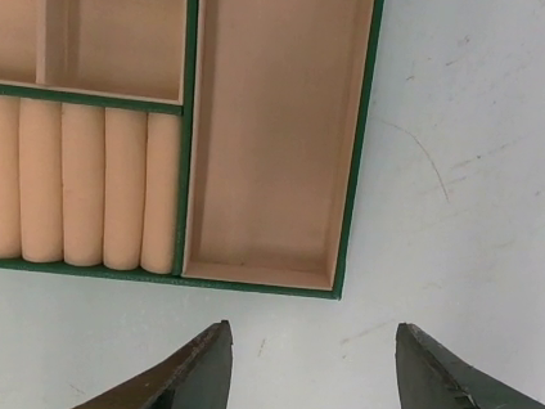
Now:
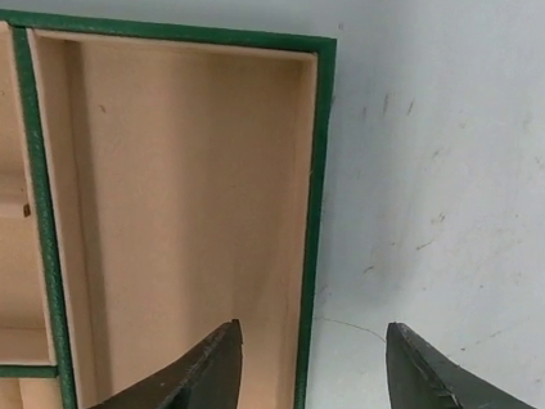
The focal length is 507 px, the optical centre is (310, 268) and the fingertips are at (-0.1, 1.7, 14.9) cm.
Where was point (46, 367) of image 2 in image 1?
[175, 106]
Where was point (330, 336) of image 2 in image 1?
[378, 133]
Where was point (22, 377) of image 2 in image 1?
[154, 112]
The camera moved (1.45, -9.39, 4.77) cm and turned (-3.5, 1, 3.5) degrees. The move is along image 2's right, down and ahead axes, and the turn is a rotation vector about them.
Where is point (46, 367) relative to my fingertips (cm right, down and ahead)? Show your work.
Same point in image 1: (175, 106)
Lens distortion: small
Corrected for the turn = (175, 106) rotated by (3.5, -1, -3.5) degrees = (152, 79)
Shift in y = 79 - 367 = -288 px
Pixels from centre = 79 - 268 = -189 px
Depth = (focal length * move down - pixels from centre * move ahead) / shift = (507 * (-9.39) - (-189) * 4.77) / (-288) = (-4760.73 - (-901.53)) / (-288) = -3859.2 / (-288) = 13.4 cm
Right of the camera = (x - centre x) * depth / focal length = (46 - 310) * 13.4 / 507 = -7.0 cm
Down from the camera = (y - centre y) * depth / focal length = (367 - 268) * 13.4 / 507 = 2.6 cm
Offset = (right, down, depth) - fingertips = (-7.0, 2.6, 13.4) - (-0.1, 1.7, 14.9) = (-6.9, 0.9, -1.5) cm
Between the fingers? no
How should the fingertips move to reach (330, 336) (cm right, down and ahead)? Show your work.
Same point in image 1: (378, 133)
Lens distortion: small
Corrected for the turn = (378, 133) rotated by (3.5, -1, -3.5) degrees = (361, 96)
Shift in y = 96 - 336 = -240 px
Pixels from centre = 96 - 268 = -172 px
Depth = (focal length * move down - pixels from centre * move ahead) / shift = (507 * (-9.39) - (-172) * 4.77) / (-240) = (-4760.73 - (-820.44)) / (-240) = -3940.29 / (-240) = 16.4 cm
Right of the camera = (x - centre x) * depth / focal length = (330 - 310) * 16.4 / 507 = 0.6 cm
Down from the camera = (y - centre y) * depth / focal length = (336 - 268) * 16.4 / 507 = 2.2 cm
Offset = (right, down, depth) - fingertips = (0.6, 2.2, 16.4) - (-0.1, 1.7, 14.9) = (0.7, 0.5, 1.5) cm
Between the fingers? maybe
